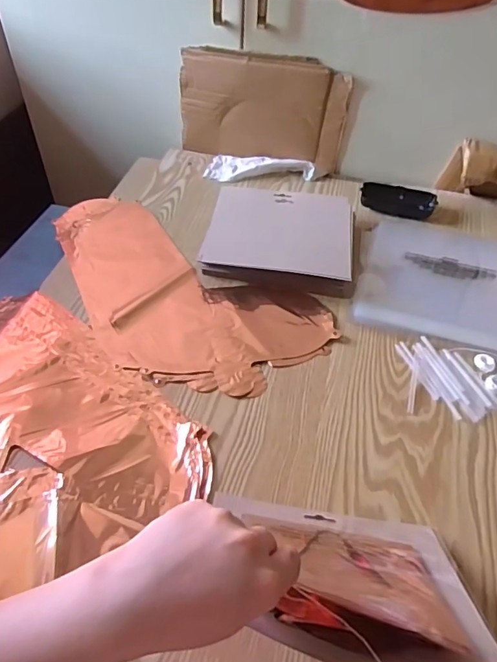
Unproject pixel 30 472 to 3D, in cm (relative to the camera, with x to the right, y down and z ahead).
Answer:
(-22.1, 14.3, 46.8)

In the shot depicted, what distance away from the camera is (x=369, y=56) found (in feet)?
2.418

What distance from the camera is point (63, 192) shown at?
3.578ft

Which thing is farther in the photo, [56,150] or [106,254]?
[56,150]

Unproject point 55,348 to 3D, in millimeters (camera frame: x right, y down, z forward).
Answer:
(-242, 23, 575)

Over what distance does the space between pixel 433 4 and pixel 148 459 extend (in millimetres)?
700

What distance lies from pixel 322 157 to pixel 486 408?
49.9 centimetres

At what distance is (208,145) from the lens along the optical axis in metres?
0.879

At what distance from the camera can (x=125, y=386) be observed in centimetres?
54.5

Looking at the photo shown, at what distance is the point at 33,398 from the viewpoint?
0.528 meters

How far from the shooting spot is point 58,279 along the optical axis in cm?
65.9

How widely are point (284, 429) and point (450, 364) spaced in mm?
212

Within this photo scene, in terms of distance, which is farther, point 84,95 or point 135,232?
point 84,95

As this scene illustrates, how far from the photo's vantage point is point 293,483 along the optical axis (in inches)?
19.15

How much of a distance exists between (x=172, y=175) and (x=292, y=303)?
366 mm

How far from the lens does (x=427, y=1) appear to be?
66.8 centimetres

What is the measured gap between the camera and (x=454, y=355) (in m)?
0.595

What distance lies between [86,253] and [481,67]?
64.0 centimetres

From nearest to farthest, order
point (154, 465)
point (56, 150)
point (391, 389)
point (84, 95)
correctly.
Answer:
1. point (154, 465)
2. point (391, 389)
3. point (84, 95)
4. point (56, 150)

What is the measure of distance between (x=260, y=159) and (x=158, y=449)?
56.8 centimetres

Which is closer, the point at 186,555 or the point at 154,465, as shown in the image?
the point at 186,555

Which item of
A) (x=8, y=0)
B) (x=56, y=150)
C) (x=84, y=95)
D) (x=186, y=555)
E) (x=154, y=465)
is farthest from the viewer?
(x=56, y=150)

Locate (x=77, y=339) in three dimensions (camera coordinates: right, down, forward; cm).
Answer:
(-21.9, 1.1, 59.1)
